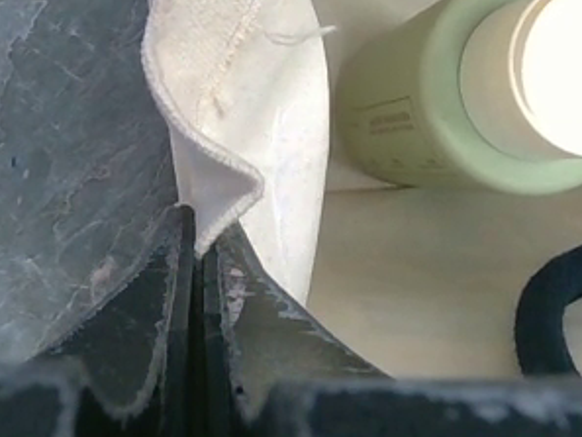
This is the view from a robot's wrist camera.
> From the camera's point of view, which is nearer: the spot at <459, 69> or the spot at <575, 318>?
The spot at <459, 69> sits closer.
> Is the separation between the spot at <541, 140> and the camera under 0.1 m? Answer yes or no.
No
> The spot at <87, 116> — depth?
Close to 0.329 m.
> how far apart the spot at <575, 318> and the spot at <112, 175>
The distance is about 0.192 m.
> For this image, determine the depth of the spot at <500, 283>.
Roughly 0.313 m.
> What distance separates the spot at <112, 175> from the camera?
Its depth is about 0.333 m.
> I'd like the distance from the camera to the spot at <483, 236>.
Roughly 0.325 m from the viewpoint.
